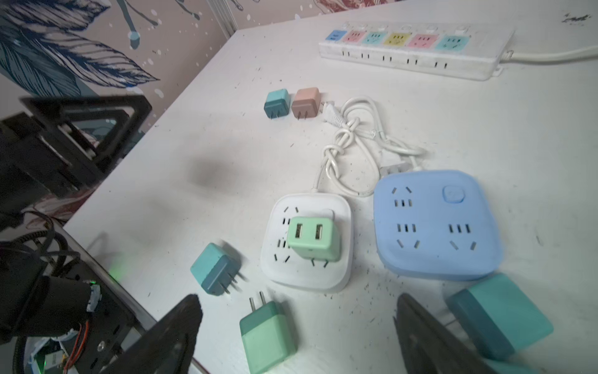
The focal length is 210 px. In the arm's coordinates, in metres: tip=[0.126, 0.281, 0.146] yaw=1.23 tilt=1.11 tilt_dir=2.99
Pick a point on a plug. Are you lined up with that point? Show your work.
Plug: at (313, 239)
Spot straight below the gripper: (346, 321)
Error right in the image: about -0.009 m
Error up in the image: about 0.051 m
Image right, in the arm's axes = (cos(yaw), sin(yaw)) = (cos(1.23), sin(1.23)) = (0.334, 0.942)
Image up, in the arm's axes = (-sin(yaw), cos(yaw)) = (-0.942, 0.334)
Move = error right * image right + error up * image up = -0.009 * (0.334, 0.942) + 0.051 * (-0.942, 0.334) = (-0.051, 0.009) m
Target = tip + move = (0.126, 0.281) + (-0.051, 0.009) = (0.075, 0.290) m
Distance to move = sqrt((-0.051)^2 + 0.009^2) = 0.052 m
Lined up (within 0.02 m)? 0.052 >= 0.02, so no
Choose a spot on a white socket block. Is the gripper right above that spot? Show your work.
White socket block: at (338, 278)
Spot straight below the gripper: (346, 321)
Error right in the image: about 0.001 m
Error up in the image: about 0.031 m
Image right, in the arm's axes = (cos(yaw), sin(yaw)) = (cos(1.23), sin(1.23)) = (0.334, 0.942)
Image up, in the arm's axes = (-sin(yaw), cos(yaw)) = (-0.942, 0.334)
Move = error right * image right + error up * image up = 0.001 * (0.334, 0.942) + 0.031 * (-0.942, 0.334) = (-0.029, 0.011) m
Target = tip + move = (0.126, 0.281) + (-0.029, 0.011) = (0.097, 0.292) m
Distance to move = sqrt((-0.029)^2 + 0.011^2) = 0.031 m
Lined up (within 0.02 m)? 0.031 >= 0.02, so no
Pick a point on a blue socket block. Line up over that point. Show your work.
Blue socket block: at (434, 227)
Spot straight below the gripper: (346, 321)
Error right in the image: about 0.092 m
Error up in the image: about 0.066 m
Image right, in the arm's axes = (cos(yaw), sin(yaw)) = (cos(1.23), sin(1.23)) = (0.334, 0.942)
Image up, in the arm's axes = (-sin(yaw), cos(yaw)) = (-0.942, 0.334)
Move = error right * image right + error up * image up = 0.092 * (0.334, 0.942) + 0.066 * (-0.942, 0.334) = (-0.031, 0.109) m
Target = tip + move = (0.126, 0.281) + (-0.031, 0.109) = (0.095, 0.390) m
Distance to move = sqrt((-0.031)^2 + 0.109^2) = 0.113 m
Lined up already (within 0.02 m)? 0.113 >= 0.02, so no
